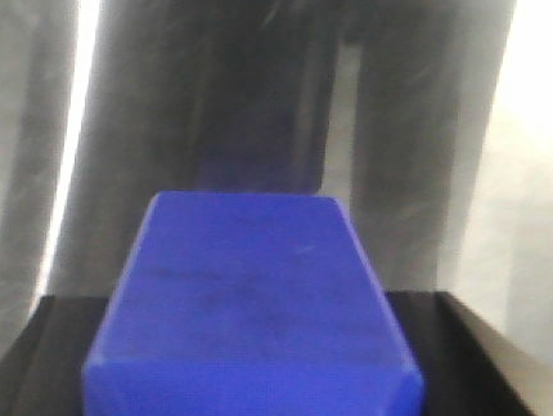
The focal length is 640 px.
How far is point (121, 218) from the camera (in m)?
0.19
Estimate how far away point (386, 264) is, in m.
0.20
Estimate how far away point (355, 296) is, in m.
0.09
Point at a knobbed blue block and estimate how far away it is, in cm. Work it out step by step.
Location: (250, 368)
Edges: (94, 343), (405, 343)
Size in the image = 405 − 94 = 311 px
True size ≈ 3.6 cm
Depth = focal length × true size / size in the image = 640 × 3.6 / 311 = 7.4 cm
